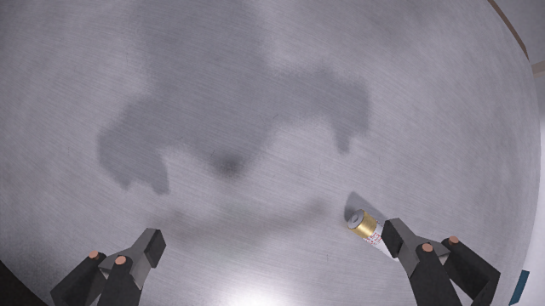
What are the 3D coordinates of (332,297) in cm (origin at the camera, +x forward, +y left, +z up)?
(12.6, -4.0, -9.7)

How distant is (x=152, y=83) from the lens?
0.381ft

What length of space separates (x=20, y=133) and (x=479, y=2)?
0.629m

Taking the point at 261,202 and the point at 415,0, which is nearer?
the point at 261,202

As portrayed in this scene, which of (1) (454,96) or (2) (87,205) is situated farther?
(1) (454,96)

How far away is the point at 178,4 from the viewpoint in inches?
4.80

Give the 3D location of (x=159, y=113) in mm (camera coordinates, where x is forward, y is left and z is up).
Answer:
(116, 64, 22)

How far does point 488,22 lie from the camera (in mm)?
211

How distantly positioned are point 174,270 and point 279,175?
8.4cm

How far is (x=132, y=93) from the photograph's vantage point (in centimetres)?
11.3

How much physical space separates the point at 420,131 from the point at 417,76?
0.047 meters

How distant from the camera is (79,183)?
103 mm

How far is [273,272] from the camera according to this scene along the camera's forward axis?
120 mm

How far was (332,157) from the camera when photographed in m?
0.132

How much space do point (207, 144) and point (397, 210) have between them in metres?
0.132

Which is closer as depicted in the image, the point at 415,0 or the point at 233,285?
the point at 233,285

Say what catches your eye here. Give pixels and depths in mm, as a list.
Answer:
- battery (368, 230): 118 mm

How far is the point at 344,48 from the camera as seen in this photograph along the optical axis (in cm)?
14.1
